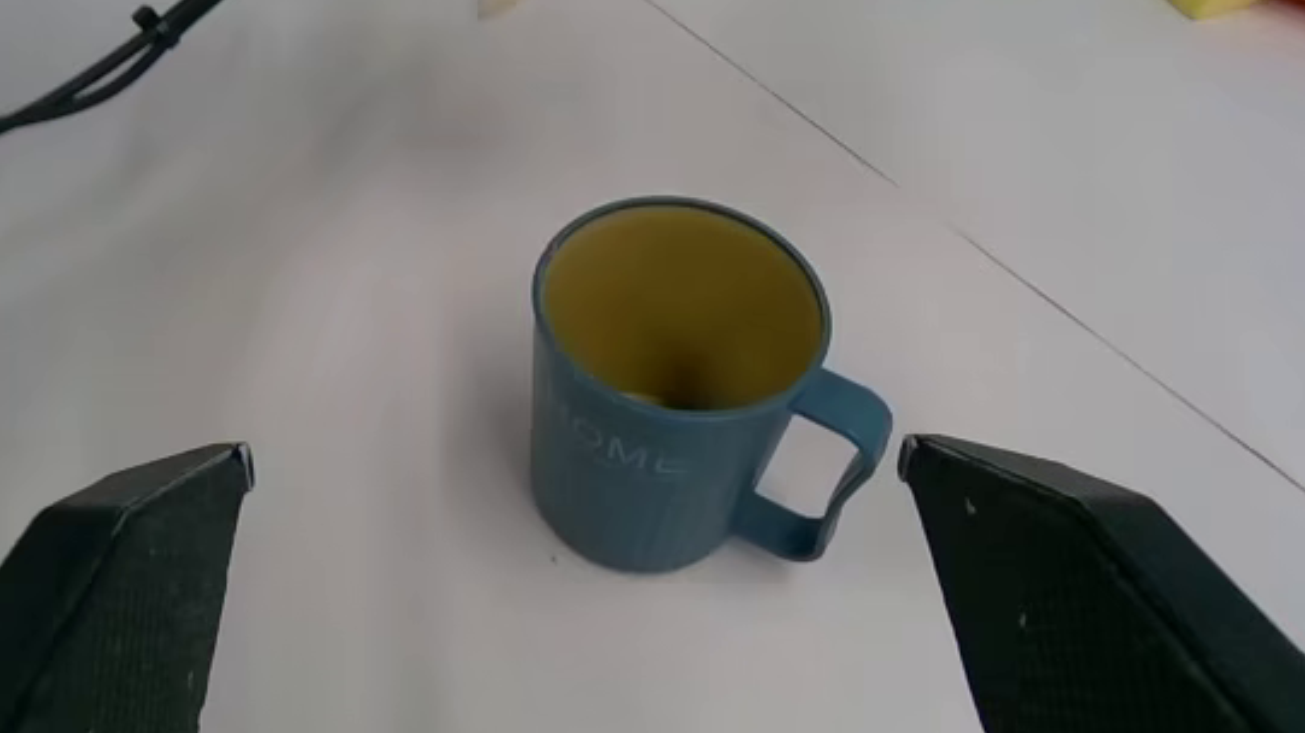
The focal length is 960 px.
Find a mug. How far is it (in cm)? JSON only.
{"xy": [659, 456], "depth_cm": 24.3}
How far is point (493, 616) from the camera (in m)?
0.301
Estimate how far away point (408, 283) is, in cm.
38.1
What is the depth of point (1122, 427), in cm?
35.9
